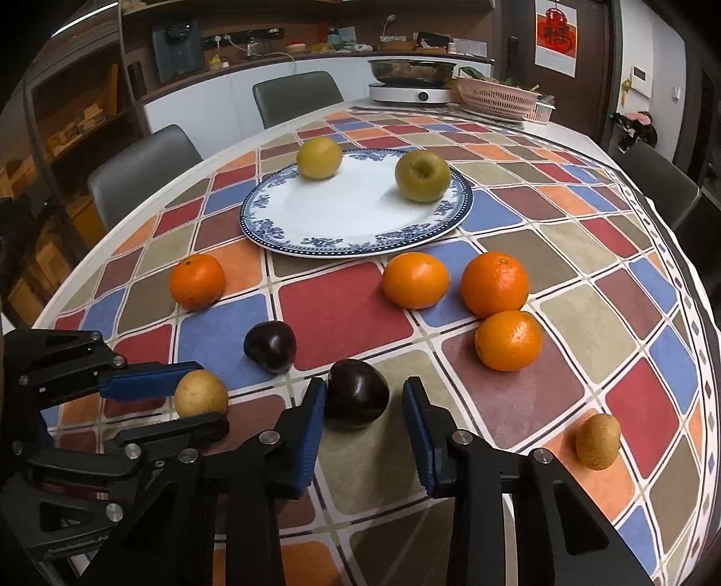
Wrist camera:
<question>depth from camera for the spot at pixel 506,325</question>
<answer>Roughly 0.118 meters.</answer>
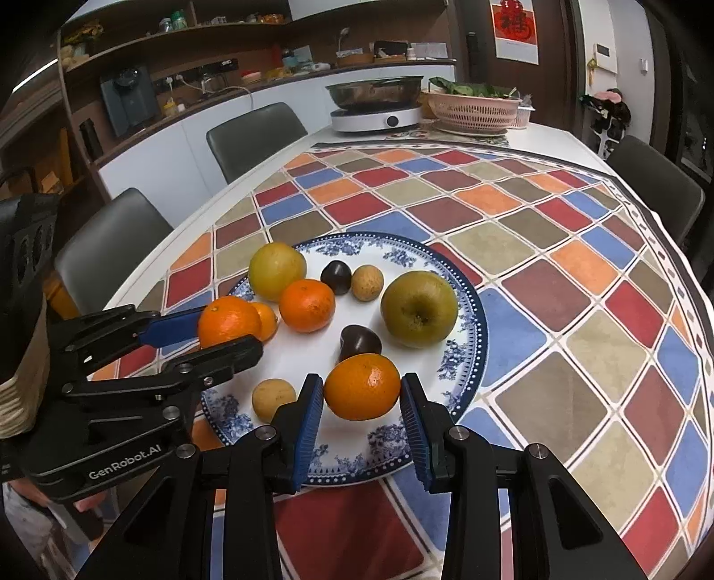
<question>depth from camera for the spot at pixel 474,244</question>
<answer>Roughly 0.246 meters.</answer>
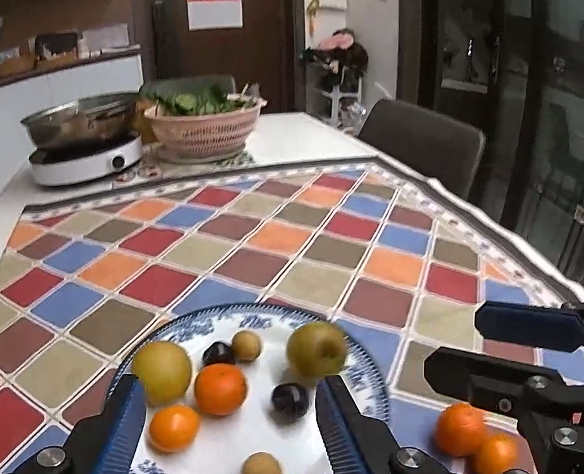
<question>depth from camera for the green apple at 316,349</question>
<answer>Roughly 0.278 meters.</answer>
